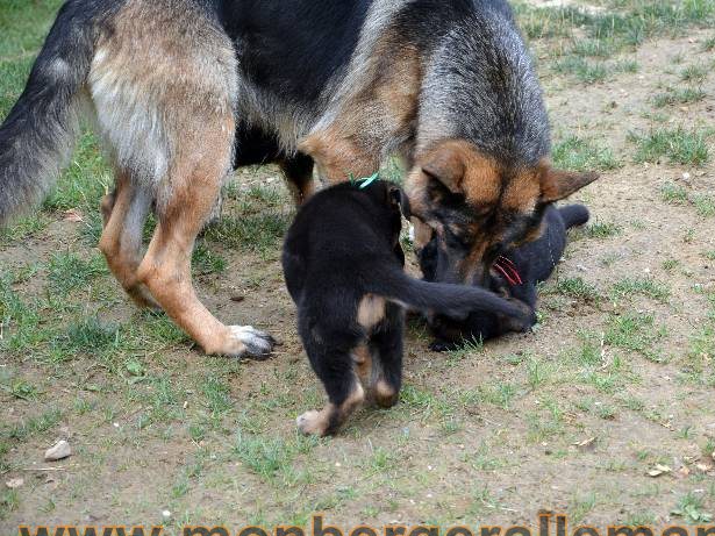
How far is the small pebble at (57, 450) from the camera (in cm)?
455.9
